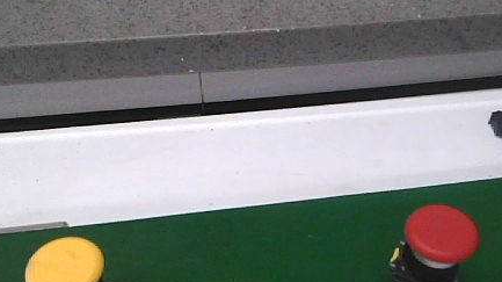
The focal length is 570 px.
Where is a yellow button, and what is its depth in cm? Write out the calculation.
Position in the image: (65, 269)
Endpoints: (26, 268), (103, 268)
Apparent span = 103 − 26 = 77 px
Actual span ≈ 3.6 cm
Distance from the camera = focal length × actual span ÷ apparent span = 570 × 3.6 ÷ 77 = 26.6 cm
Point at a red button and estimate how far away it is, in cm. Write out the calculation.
Position in the image: (441, 232)
Endpoints: (405, 233), (478, 233)
Apparent span = 478 − 405 = 73 px
Actual span ≈ 3.7 cm
Distance from the camera = focal length × actual span ÷ apparent span = 570 × 3.7 ÷ 73 = 28.9 cm
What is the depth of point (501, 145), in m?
0.541
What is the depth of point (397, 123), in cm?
56.0
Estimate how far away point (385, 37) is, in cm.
51.9
